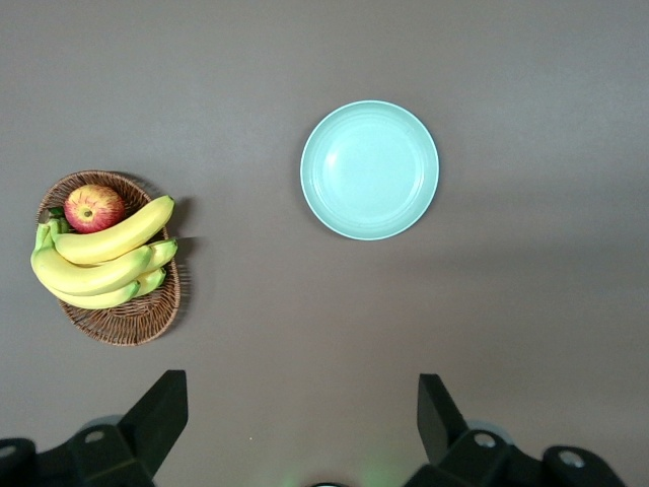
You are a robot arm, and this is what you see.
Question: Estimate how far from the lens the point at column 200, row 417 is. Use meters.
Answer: 0.69

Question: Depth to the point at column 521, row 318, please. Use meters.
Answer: 0.63

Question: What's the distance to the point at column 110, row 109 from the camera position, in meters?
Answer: 0.58

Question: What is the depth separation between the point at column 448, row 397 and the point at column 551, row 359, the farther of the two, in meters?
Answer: 0.51

